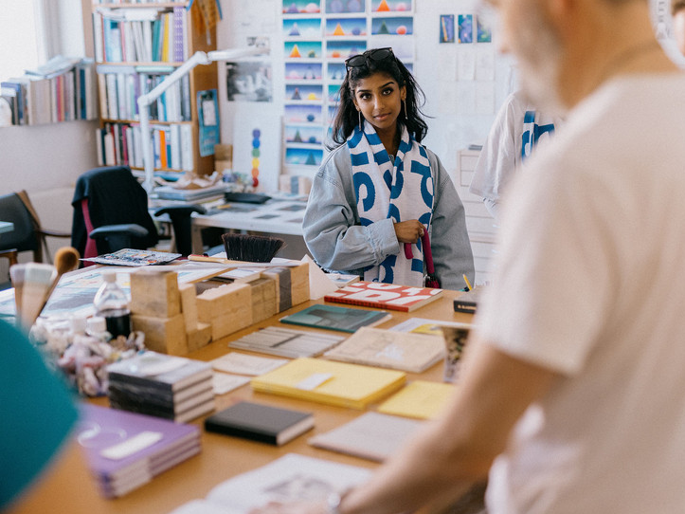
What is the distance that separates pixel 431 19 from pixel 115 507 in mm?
4104

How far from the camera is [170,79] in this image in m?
4.96

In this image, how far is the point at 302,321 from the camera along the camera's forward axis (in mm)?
2249

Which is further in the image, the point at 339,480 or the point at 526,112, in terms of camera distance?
the point at 526,112

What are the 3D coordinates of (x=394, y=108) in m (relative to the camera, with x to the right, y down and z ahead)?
(0.20, -0.57, 3.14)

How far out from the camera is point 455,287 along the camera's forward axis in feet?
10.3

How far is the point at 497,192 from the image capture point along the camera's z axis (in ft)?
11.9

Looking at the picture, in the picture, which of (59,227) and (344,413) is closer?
(344,413)

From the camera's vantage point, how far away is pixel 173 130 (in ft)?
18.2

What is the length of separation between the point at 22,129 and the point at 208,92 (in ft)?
4.07

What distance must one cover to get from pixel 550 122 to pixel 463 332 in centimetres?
202

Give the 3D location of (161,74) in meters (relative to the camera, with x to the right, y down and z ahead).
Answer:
(-1.24, -1.25, 5.54)

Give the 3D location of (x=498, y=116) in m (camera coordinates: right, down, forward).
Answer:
(0.70, -0.63, 3.62)

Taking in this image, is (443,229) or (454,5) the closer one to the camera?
(443,229)

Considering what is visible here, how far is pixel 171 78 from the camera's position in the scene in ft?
16.3

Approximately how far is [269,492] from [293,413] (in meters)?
0.29

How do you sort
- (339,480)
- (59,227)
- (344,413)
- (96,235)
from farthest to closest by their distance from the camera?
(59,227) → (96,235) → (344,413) → (339,480)

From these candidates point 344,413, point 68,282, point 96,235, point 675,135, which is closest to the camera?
point 675,135

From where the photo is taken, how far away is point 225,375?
1.87 meters

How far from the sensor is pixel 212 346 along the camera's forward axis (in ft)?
6.82

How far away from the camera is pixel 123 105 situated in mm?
5698

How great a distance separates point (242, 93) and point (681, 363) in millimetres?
4969

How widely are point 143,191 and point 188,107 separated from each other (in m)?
0.98
